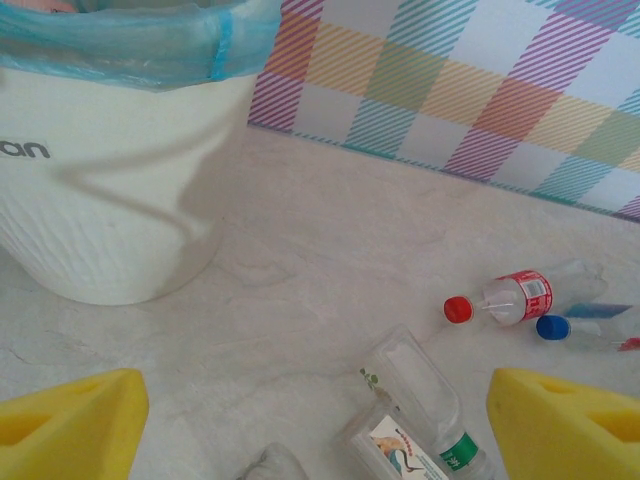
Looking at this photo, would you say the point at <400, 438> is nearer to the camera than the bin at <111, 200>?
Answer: no
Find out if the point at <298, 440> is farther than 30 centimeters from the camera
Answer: yes
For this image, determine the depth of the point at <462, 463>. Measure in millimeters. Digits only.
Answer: 355
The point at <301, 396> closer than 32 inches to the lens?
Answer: yes
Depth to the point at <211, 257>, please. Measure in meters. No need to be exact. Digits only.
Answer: 0.44
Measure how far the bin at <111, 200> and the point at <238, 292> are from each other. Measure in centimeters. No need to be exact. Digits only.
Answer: 21
